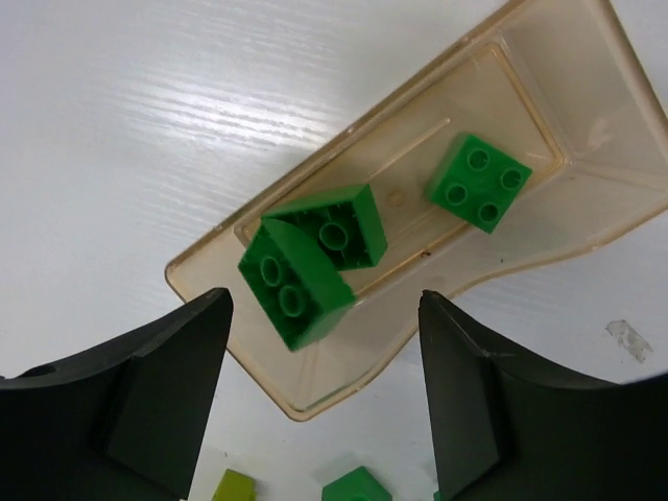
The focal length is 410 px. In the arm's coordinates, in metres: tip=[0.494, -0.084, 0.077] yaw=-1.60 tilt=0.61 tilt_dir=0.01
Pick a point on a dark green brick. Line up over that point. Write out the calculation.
Dark green brick: pixel (297, 286)
Where the gripper would land: (317, 300)
Error right in the image ≈ -0.007 m
Error up in the image ≈ 0.005 m
Image right, in the arm's axes = (cos(yaw), sin(yaw)) = (cos(-1.60), sin(-1.60)) = (-0.029, -1.000)
Image up, in the arm's axes = (-sin(yaw), cos(yaw)) = (1.000, -0.029)
Move = error right × image right + error up × image up = -0.007 × (-0.029, -1.000) + 0.005 × (1.000, -0.029) = (0.005, 0.007) m
New position = tip + move = (0.494, -0.084) + (0.005, 0.007) = (0.499, -0.077) m
Length of the move = √(0.005² + 0.007²) = 0.009 m
Lined up to begin with (within 0.02 m)? 0.009 < 0.02, so yes
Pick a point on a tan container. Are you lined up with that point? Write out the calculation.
Tan container: pixel (546, 80)
Where the gripper would land: (317, 300)
Error right in the image ≈ 0.096 m
Error up in the image ≈ 0.082 m
Image right, in the arm's axes = (cos(yaw), sin(yaw)) = (cos(-1.60), sin(-1.60)) = (-0.029, -1.000)
Image up, in the arm's axes = (-sin(yaw), cos(yaw)) = (1.000, -0.029)
Move = error right × image right + error up × image up = 0.096 × (-0.029, -1.000) + 0.082 × (1.000, -0.029) = (0.079, -0.098) m
New position = tip + move = (0.494, -0.084) + (0.079, -0.098) = (0.573, -0.182) m
Length of the move = √(0.079² + (-0.098)²) = 0.126 m
Lined up (within 0.02 m)? 0.126 ≥ 0.02, so no
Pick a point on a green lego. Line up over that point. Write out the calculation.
Green lego: pixel (476, 182)
Where the gripper would land: (317, 300)
Error right in the image ≈ 0.064 m
Error up in the image ≈ 0.040 m
Image right, in the arm's axes = (cos(yaw), sin(yaw)) = (cos(-1.60), sin(-1.60)) = (-0.029, -1.000)
Image up, in the arm's axes = (-sin(yaw), cos(yaw)) = (1.000, -0.029)
Move = error right × image right + error up × image up = 0.064 × (-0.029, -1.000) + 0.040 × (1.000, -0.029) = (0.038, -0.065) m
New position = tip + move = (0.494, -0.084) + (0.038, -0.065) = (0.532, -0.149) m
Length of the move = √(0.038² + (-0.065)²) = 0.075 m
Lined up to begin with (within 0.02 m)? 0.075 ≥ 0.02, so no
